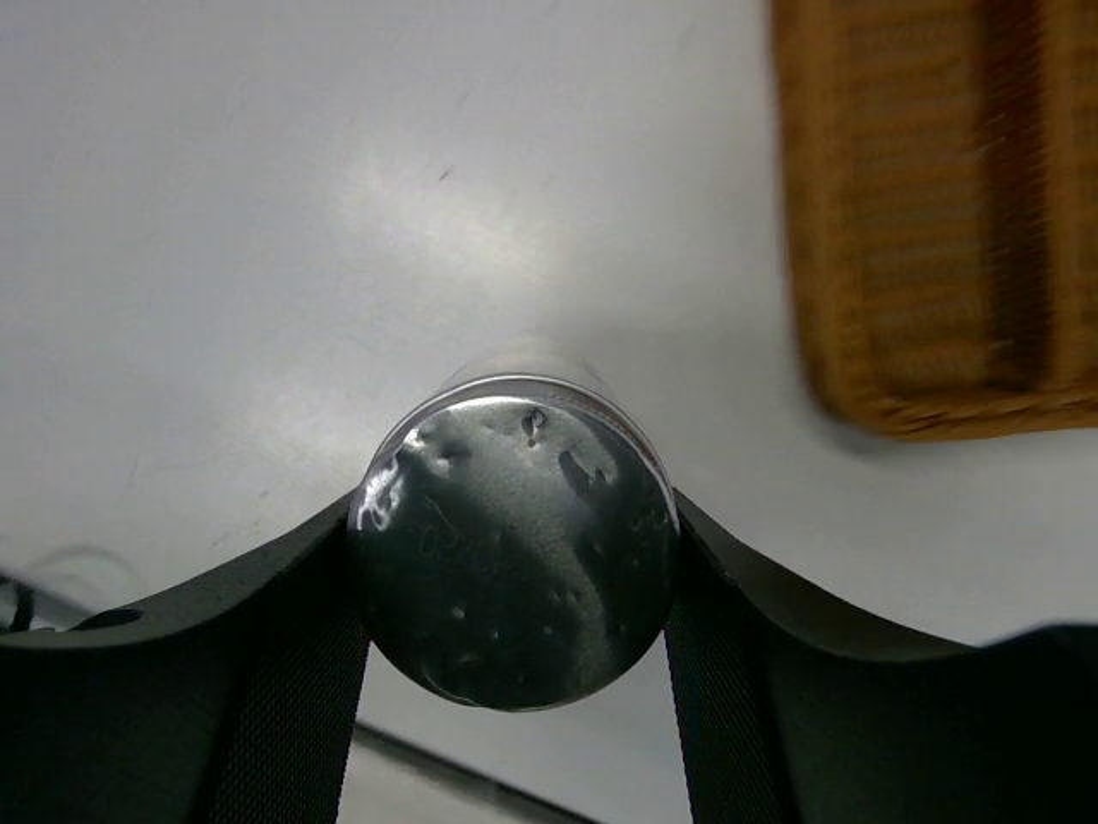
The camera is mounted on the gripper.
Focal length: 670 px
**Question:** Compared to 30 millimeters, is the silver cap wider?
**Answer:** Yes.

**Question:** Who's farther from the camera here, the silver cap or the wicker basket?
**Answer:** wicker basket

